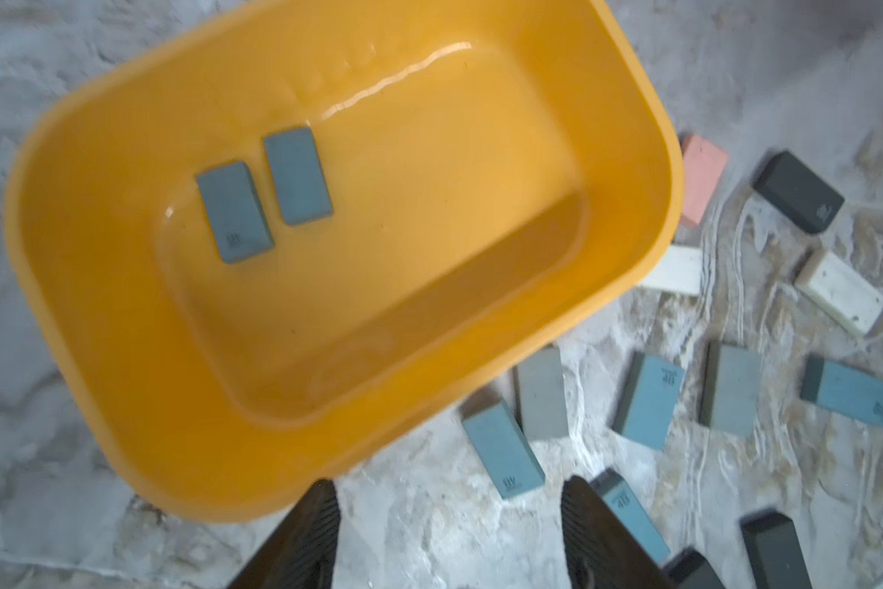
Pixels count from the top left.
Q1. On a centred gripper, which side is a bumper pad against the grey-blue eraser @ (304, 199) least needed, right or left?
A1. right

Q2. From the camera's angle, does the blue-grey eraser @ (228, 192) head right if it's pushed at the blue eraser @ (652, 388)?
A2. yes

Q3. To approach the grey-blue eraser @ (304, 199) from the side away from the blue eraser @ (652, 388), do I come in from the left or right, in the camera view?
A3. left

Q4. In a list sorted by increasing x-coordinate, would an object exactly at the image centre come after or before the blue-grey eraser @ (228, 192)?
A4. after

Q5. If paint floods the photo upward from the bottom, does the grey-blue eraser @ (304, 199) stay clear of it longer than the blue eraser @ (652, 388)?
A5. yes

